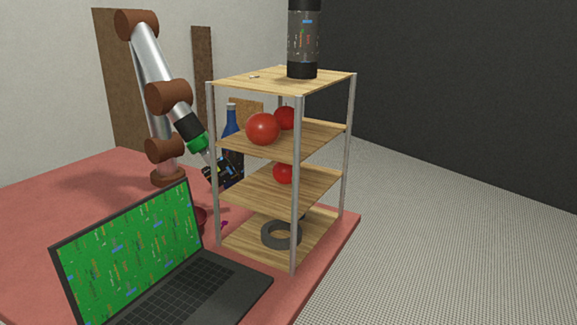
the laptop near x=153, y=268 distance from lens - 0.802 m
closer: the box near x=223, y=173 or point x=276, y=93 - Point x=276, y=93
farther from viewpoint point x=286, y=263 vs point x=459, y=311 - Point x=459, y=311
estimated depth of point x=384, y=244 - 2.549 m
spatial distance the laptop near x=153, y=268 to the box near x=223, y=173 - 0.369 m
point x=527, y=280 distance to camera - 2.250 m
